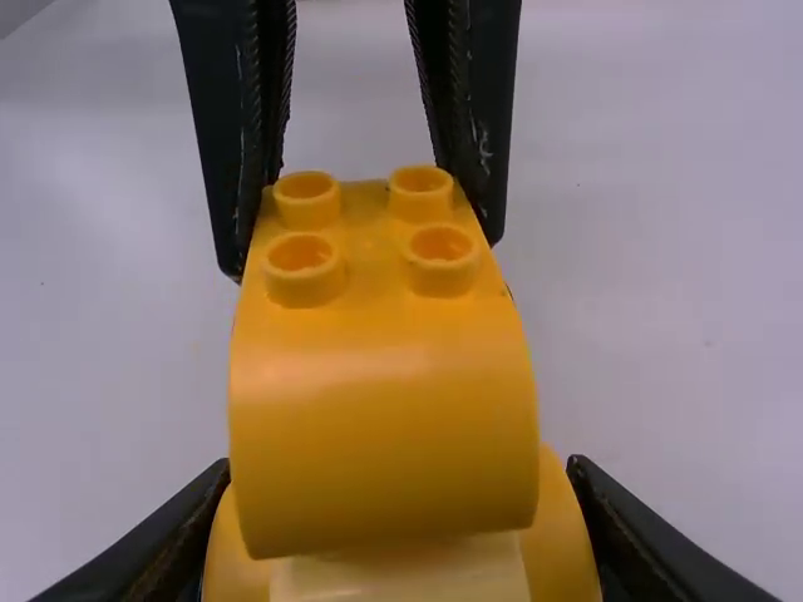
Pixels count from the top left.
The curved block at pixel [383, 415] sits 4.8 cm from the gripper's fingertips.
